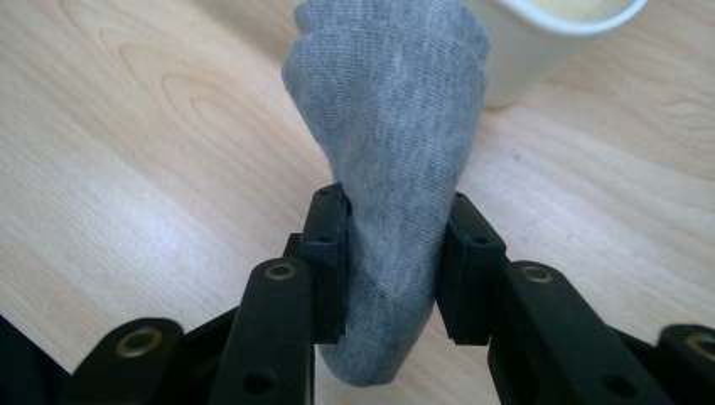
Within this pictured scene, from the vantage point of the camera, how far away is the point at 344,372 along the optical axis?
0.288ft

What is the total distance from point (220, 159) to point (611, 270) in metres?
0.20

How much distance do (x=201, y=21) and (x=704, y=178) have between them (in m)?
0.27

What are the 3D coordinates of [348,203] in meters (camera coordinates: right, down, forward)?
(-0.002, 0.000, 0.096)

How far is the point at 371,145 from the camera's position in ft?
0.26

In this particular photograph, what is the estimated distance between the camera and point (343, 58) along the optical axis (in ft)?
0.26

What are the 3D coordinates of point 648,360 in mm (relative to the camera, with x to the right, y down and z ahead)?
(48, 26, 60)

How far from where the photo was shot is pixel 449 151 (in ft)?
0.26

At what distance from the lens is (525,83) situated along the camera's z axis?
0.15 meters

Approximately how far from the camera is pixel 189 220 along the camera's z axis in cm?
18.1

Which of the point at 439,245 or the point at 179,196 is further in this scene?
the point at 179,196

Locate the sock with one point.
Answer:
[392,108]

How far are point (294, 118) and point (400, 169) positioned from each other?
12.2cm

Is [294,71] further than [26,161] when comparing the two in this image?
No

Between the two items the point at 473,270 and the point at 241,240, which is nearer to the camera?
the point at 473,270

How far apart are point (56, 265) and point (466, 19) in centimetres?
21.1

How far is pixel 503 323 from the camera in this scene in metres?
0.07

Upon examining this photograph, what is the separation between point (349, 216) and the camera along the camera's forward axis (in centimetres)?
9.0
